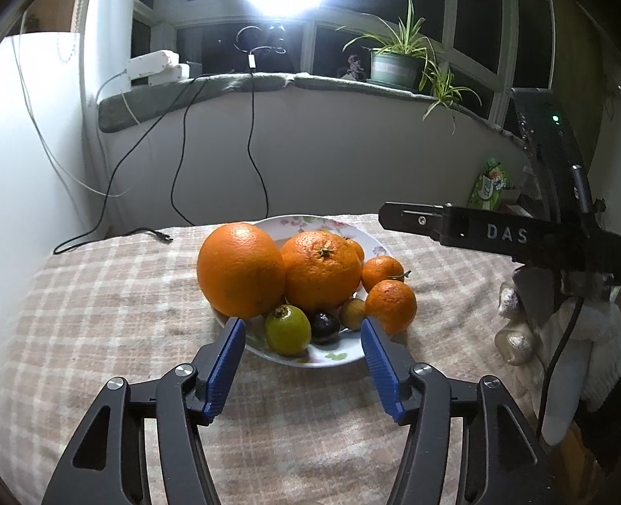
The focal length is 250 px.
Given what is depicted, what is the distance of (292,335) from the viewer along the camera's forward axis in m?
0.16

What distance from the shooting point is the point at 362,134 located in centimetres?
56.1

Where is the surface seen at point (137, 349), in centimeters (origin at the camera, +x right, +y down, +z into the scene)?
(-15.5, 8.7, 17.0)

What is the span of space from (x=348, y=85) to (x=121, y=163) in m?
0.55

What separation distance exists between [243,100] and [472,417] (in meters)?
0.56

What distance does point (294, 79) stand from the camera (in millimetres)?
429

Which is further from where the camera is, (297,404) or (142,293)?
(142,293)

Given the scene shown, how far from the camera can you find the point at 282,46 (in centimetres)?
46.3

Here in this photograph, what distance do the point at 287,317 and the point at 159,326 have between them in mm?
132

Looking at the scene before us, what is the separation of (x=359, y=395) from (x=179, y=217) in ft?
1.88

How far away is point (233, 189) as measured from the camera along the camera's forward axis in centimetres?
56.1

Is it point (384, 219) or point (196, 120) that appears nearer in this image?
point (384, 219)

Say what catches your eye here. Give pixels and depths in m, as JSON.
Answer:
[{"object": "potted plant", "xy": [393, 66], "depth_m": 0.499}, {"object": "biggest orange", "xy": [240, 269], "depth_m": 0.150}, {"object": "floral plate", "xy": [332, 358], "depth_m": 0.160}, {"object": "green fruit", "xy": [288, 329], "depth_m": 0.156}, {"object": "dark fruit", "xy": [325, 327], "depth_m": 0.178}, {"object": "small brownish fruit", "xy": [351, 313], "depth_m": 0.187}]

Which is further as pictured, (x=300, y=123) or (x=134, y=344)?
(x=300, y=123)

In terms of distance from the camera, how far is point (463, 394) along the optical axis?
0.06 metres

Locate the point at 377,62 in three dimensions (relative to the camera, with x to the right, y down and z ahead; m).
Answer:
(0.189, -0.523, 0.516)

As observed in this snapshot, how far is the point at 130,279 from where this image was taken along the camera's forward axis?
22.7cm

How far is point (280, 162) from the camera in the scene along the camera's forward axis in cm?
55.5
